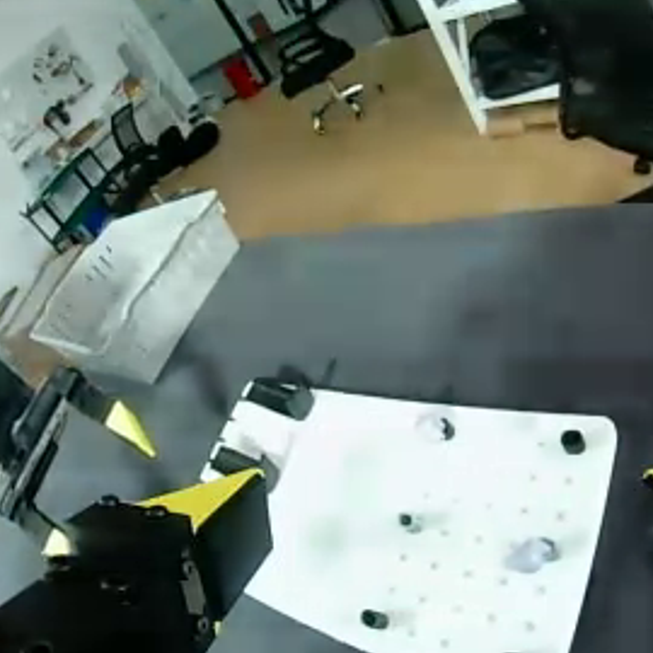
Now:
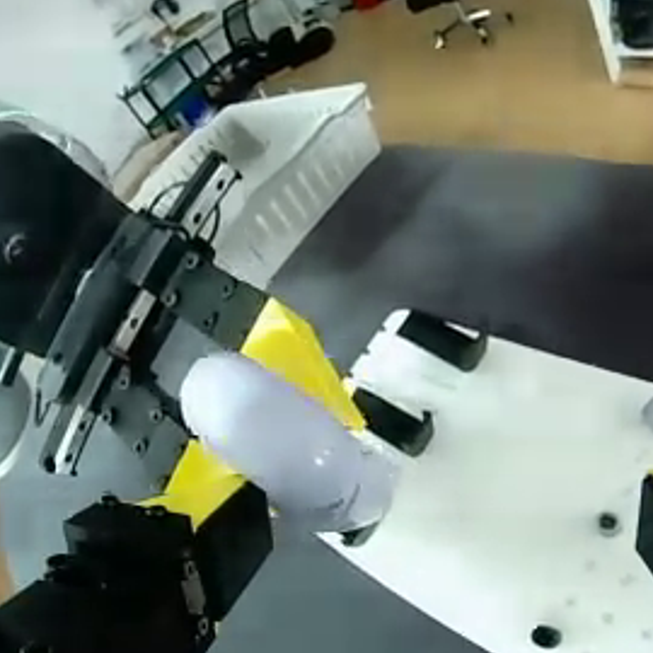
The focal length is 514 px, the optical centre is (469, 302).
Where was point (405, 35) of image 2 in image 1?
[283, 120]
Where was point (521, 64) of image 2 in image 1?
[394, 133]
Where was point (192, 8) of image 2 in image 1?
[82, 116]
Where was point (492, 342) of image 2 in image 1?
[317, 393]
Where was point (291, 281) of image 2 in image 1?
[175, 372]
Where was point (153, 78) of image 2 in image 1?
[53, 192]
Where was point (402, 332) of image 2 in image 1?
[250, 398]
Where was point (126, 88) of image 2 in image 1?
[29, 205]
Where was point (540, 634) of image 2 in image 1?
[366, 617]
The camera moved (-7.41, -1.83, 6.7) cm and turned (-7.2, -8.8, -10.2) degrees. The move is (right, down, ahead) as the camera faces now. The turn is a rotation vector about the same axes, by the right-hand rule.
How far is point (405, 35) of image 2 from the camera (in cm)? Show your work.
Match in image 1: (283, 120)
Lens distortion: too large to triangulate
Depth by eye ≈ 318.9 cm
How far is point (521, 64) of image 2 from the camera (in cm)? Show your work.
Match in image 1: (394, 133)
Lens distortion: too large to triangulate
Depth by eye ≈ 225.9 cm
